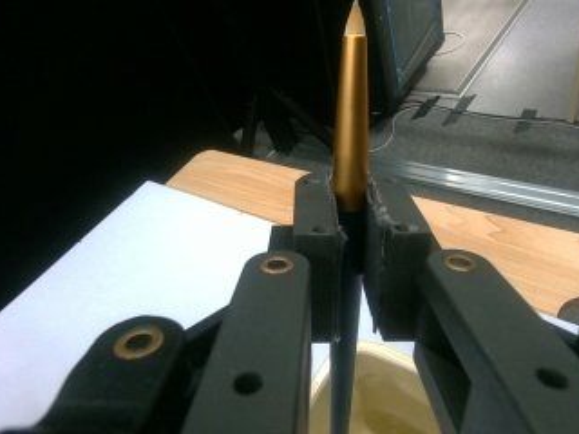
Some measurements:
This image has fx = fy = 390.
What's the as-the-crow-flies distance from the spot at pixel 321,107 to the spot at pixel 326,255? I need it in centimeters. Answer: about 153.1 centimeters
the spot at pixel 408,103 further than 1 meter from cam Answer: yes
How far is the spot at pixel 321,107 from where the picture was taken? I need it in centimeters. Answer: about 154.4 centimeters
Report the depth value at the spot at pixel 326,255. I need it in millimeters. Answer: about 81 millimeters
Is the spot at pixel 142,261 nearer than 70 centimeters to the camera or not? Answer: yes
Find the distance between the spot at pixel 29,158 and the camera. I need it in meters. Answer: about 0.857 meters
